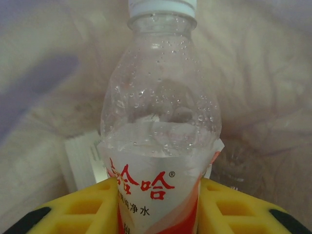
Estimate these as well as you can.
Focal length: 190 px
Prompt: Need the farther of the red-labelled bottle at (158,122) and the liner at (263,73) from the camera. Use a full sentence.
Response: In terms of distance to the camera, between the red-labelled bottle at (158,122) and the liner at (263,73) the larger belongs to the liner.

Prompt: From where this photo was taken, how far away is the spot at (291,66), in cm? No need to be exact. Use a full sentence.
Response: The camera is separated from the spot at (291,66) by 11 centimetres.

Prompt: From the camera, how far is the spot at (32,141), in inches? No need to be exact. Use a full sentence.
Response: The estimated depth of the spot at (32,141) from the camera is 6 inches.

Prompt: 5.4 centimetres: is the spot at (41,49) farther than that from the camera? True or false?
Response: true

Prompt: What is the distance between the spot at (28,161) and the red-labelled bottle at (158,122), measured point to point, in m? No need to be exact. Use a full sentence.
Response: The spot at (28,161) and the red-labelled bottle at (158,122) are 0.14 metres apart.

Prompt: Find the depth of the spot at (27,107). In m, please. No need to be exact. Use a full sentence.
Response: In camera coordinates, the spot at (27,107) has a depth of 0.13 metres.

